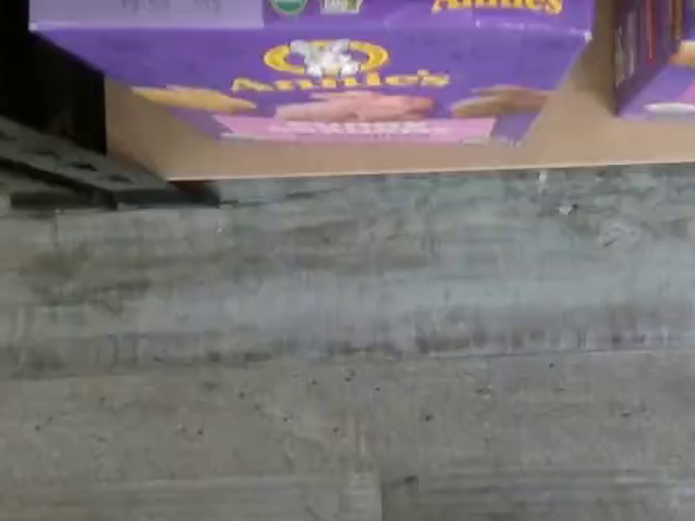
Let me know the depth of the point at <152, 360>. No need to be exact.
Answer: 0.51 metres or so.
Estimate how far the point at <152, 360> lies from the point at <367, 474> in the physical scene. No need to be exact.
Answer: Roughly 0.13 metres in a straight line.
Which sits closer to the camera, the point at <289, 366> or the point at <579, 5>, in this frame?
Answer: Pretty sure it's the point at <579, 5>.
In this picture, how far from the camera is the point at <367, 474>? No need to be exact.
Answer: The camera is 0.49 metres from the point at <367, 474>.
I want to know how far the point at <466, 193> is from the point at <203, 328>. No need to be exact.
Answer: Somewhere around 0.16 metres.
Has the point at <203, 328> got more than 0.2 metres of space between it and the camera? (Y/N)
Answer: Y
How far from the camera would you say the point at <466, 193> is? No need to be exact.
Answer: Maybe 0.50 metres.
